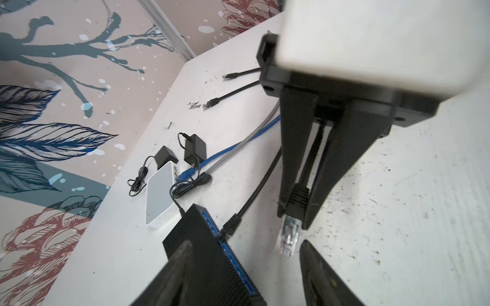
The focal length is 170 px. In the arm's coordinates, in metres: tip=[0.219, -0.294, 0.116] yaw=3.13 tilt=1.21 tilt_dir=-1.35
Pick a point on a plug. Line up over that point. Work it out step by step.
Plug: pixel (289, 236)
Where the gripper would land: (299, 270)
Gap right in the picture ≈ 0.020 m (measured in the arm's xy plane; from this camera angle, the point appears left of the landing spot)
Gap up in the picture ≈ 0.008 m
Picture right, in the arm's axes = (cos(yaw), sin(yaw)) = (cos(3.13), sin(3.13)) = (-1.000, 0.012)
Picture up, in the arm's axes = (-sin(yaw), cos(yaw)) = (-0.012, -1.000)
Move = gap right * picture right + gap up * picture up = 0.020 * (-1.000, 0.012) + 0.008 * (-0.012, -1.000) = (-0.020, -0.008) m
New position = tip + move = (0.219, -0.294) + (-0.020, -0.008) = (0.199, -0.302) m
Distance to move = sqrt((-0.020)^2 + (-0.008)^2) = 0.022 m
Lined up to begin with (within 0.02 m)? 0.022 >= 0.02, so no
